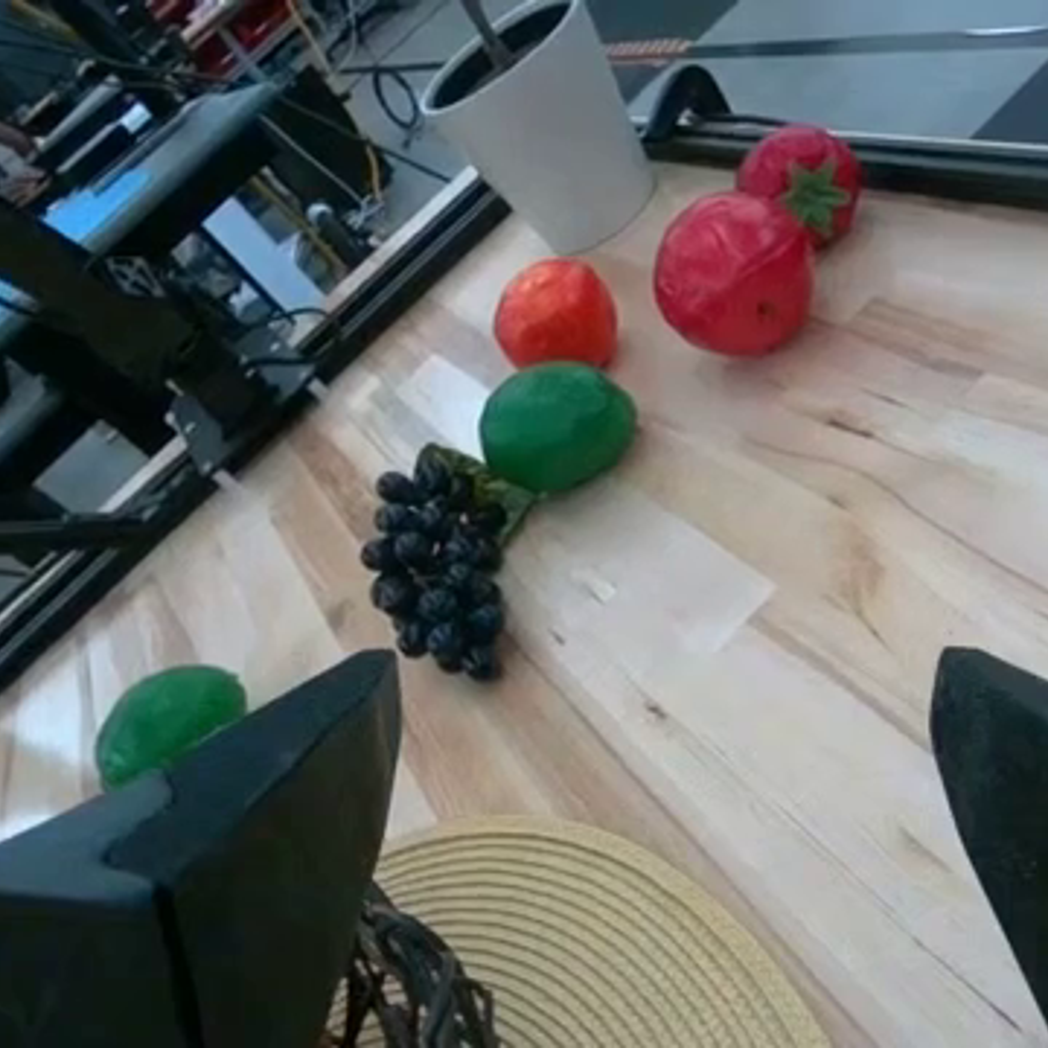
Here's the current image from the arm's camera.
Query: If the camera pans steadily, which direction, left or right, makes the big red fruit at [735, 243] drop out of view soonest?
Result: left
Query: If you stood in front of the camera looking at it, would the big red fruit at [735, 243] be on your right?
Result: no
